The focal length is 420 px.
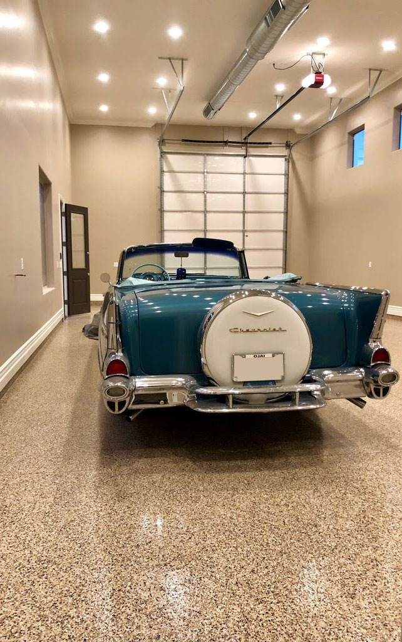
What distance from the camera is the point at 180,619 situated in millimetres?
1212

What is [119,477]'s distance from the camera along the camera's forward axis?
2.06 meters

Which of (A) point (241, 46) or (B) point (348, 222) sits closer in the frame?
(A) point (241, 46)

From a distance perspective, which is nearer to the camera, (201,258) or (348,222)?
(201,258)

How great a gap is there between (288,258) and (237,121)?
13.6 feet

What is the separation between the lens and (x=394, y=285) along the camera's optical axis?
8.97 metres

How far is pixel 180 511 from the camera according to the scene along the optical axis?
1769 millimetres

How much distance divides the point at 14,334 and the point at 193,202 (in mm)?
8888

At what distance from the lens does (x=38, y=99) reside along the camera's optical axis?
595cm

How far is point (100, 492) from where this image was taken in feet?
6.31

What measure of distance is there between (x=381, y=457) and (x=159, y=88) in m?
9.43

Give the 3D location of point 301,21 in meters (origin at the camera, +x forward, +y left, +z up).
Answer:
(6.59, -1.57, 4.69)

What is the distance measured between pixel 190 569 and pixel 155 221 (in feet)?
37.2

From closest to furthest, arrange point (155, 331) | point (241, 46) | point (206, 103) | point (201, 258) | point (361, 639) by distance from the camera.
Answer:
point (361, 639), point (155, 331), point (201, 258), point (241, 46), point (206, 103)

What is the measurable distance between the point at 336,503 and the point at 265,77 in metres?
9.11

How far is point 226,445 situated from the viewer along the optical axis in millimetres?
2412

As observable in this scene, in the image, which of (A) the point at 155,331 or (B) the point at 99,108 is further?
(B) the point at 99,108

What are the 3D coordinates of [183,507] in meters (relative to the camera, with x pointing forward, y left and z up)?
(1.80, 0.07, -0.79)

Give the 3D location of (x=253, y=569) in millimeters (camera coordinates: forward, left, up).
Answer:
(1417, -176, -835)

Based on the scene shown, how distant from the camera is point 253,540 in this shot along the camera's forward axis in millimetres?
1580

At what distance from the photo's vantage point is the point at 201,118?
11570 mm

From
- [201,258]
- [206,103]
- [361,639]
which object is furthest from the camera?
[206,103]

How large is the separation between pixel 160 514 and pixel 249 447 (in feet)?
2.58
